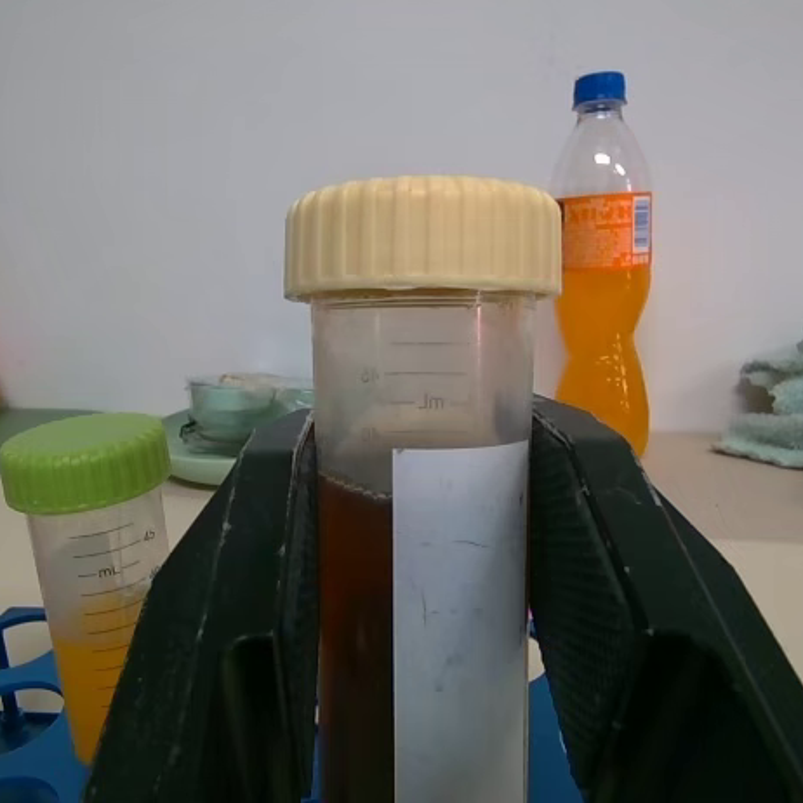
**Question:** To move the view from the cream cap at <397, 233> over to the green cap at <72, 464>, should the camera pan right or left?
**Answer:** left

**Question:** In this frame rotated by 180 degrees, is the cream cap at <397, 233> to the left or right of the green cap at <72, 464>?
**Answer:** left

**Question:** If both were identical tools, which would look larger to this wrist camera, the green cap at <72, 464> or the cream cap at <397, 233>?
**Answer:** the cream cap

